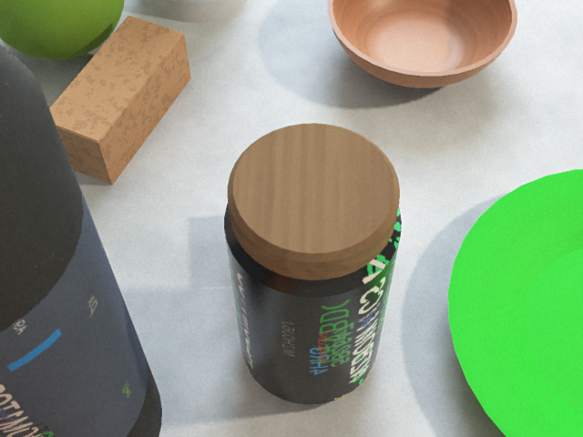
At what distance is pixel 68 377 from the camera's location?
0.758 feet

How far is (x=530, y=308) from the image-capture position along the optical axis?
36.0cm

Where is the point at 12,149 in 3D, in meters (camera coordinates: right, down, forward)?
(-0.061, -0.015, 0.171)

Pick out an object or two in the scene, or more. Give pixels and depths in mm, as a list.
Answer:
- jar (311, 258): 240 mm
- bowl (423, 37): 460 mm

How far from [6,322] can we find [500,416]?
0.677 ft

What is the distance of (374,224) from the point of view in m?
0.25

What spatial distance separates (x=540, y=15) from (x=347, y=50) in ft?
0.45

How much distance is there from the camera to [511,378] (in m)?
0.33

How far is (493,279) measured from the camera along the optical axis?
360 mm

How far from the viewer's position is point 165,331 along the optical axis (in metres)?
0.36

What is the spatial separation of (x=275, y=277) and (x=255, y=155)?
4.1cm

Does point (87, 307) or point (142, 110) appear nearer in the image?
point (87, 307)

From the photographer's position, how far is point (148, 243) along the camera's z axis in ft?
1.27

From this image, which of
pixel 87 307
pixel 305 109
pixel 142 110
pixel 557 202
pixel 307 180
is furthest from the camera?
pixel 305 109

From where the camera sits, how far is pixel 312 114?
0.43m

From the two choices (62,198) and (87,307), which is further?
(87,307)

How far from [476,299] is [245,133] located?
0.15m

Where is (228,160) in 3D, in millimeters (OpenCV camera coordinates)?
(-34, -31, 415)
